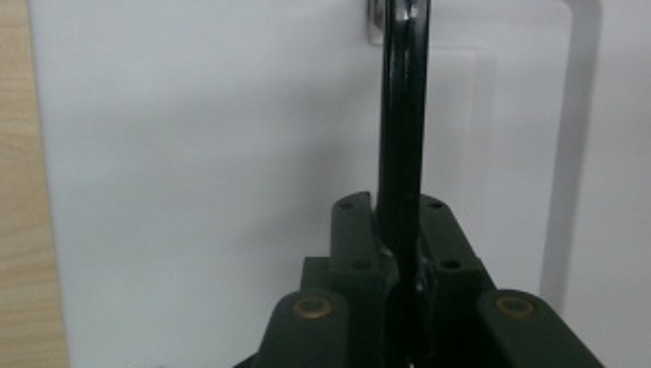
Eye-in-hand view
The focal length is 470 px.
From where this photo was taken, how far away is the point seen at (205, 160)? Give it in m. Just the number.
0.147
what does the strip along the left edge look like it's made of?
Light wood or wood-look laminate
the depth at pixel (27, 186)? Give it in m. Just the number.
0.146
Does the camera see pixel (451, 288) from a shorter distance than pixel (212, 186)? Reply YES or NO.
YES.
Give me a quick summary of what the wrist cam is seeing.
A dark gripper is closed around a shiny black bar-like object over a smooth white surface, with a strip of light wood grain along the left edge.
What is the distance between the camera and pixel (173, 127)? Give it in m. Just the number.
0.144
